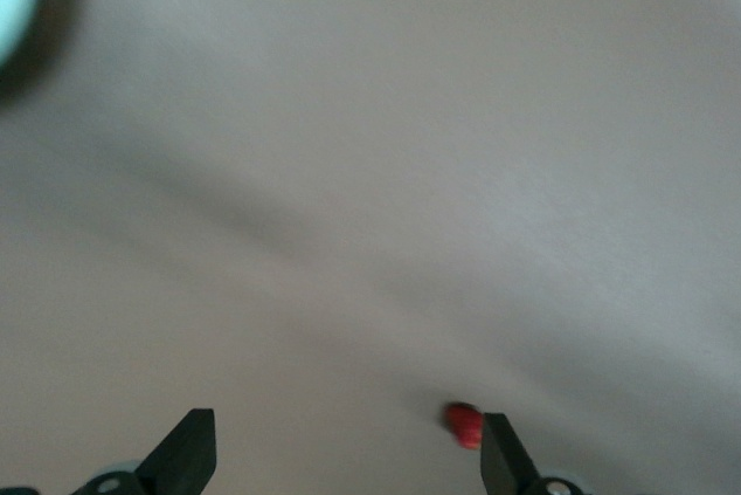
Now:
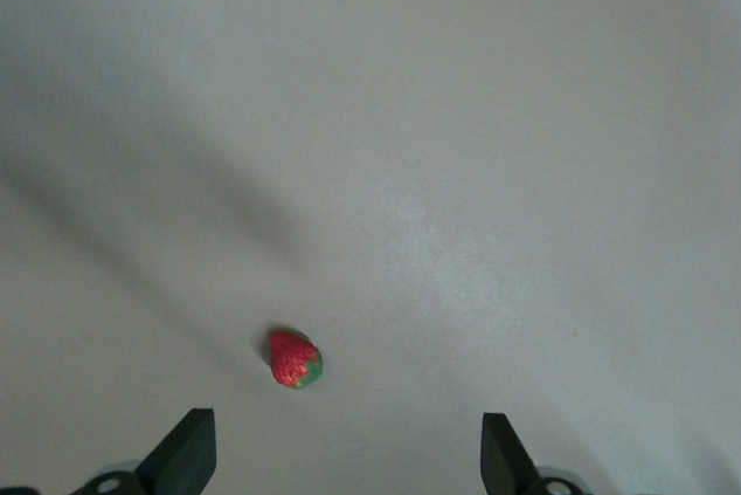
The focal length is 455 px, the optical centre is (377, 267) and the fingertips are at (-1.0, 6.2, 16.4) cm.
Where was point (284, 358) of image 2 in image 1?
[465, 429]
